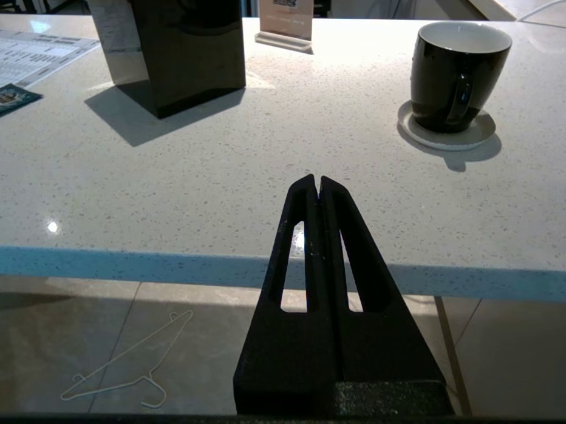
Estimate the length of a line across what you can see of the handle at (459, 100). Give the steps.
True span ≈ 5.0 cm
Edges: (454, 123), (466, 75)
Apparent span = √((466 - 454)² + (123 - 75)²) = 49 px
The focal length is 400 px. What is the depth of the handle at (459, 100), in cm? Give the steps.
Depth = focal length · true span / apparent span = 400 · 5.0 / 49 = 40.8 cm
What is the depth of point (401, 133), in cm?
45.8
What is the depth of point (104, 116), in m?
0.49
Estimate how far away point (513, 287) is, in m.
0.32
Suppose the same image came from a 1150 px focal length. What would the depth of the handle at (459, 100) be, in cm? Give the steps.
Depth = focal length · true span / apparent span = 1150 · 5.0 / 49 = 117.3 cm
